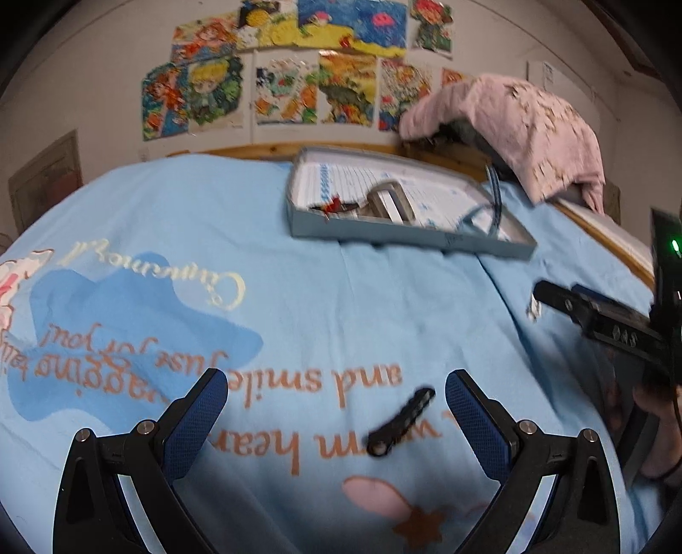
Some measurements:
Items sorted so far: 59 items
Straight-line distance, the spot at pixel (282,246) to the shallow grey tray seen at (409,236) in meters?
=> Somewhere around 0.137 m.
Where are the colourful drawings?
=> The colourful drawings are on the wall at the back of the room.
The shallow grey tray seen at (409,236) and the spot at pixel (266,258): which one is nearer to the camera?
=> The nearer one is the spot at pixel (266,258).
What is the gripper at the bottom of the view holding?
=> The gripper isn't holding anything; its jaws are open and empty.
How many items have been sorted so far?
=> So far, 59 items have been sorted.
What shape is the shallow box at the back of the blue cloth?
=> Rectangular
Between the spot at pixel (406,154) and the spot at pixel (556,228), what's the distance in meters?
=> Looks like 0.908 m.
